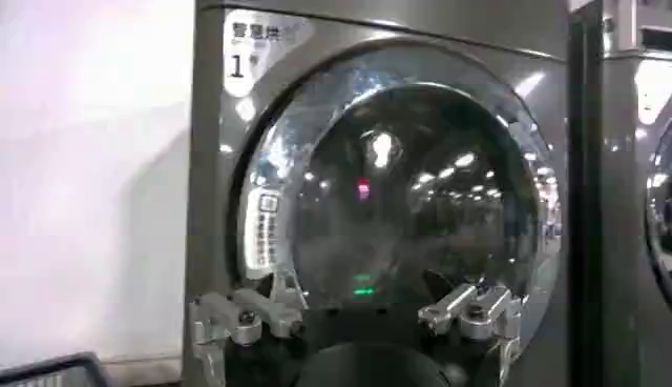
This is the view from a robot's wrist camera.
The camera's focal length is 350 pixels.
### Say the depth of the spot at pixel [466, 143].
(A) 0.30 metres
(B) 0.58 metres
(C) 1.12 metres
B

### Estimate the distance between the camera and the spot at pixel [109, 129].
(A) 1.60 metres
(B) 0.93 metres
B

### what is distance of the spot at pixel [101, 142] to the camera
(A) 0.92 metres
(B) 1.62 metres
A

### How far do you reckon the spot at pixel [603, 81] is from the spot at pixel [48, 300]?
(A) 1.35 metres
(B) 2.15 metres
A

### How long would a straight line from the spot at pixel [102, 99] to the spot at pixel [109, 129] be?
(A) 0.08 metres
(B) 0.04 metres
A

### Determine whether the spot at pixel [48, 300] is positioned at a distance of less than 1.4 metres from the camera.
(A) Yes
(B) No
A

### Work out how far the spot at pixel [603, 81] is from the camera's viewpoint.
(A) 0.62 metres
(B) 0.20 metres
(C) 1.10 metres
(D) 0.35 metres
A

